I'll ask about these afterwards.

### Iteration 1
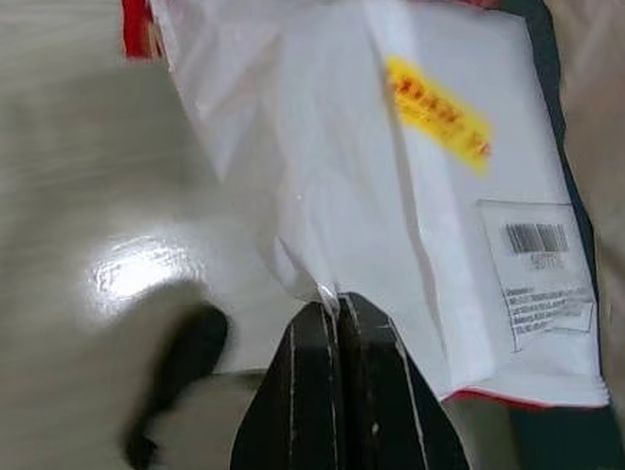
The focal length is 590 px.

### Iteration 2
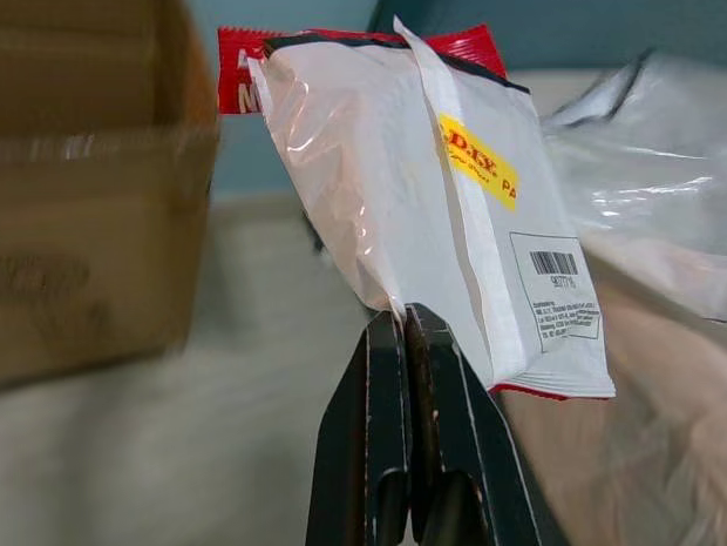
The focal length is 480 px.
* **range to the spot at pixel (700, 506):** 36.8 cm.
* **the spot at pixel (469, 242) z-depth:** 13.7 cm.
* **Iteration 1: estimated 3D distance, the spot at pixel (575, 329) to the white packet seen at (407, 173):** 6.7 cm.
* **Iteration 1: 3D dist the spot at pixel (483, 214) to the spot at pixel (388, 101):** 3.9 cm.
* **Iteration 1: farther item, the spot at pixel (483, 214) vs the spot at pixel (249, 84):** The spot at pixel (483, 214).
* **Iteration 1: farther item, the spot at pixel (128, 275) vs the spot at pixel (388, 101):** The spot at pixel (128, 275).
